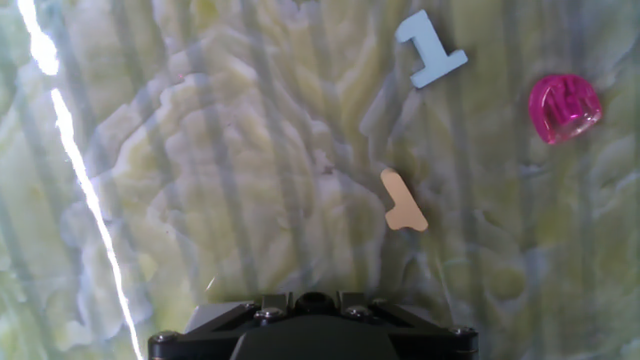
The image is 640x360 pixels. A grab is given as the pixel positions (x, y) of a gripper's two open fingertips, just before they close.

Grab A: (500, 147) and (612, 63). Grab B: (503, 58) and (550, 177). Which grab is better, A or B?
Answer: A

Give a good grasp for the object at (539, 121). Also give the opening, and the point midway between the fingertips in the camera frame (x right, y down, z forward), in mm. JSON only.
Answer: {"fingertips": [[539, 156], [571, 57]], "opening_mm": 65, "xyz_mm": [150, -44, 294]}

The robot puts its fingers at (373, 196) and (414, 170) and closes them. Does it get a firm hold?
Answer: Yes

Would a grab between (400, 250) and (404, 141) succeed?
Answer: Yes

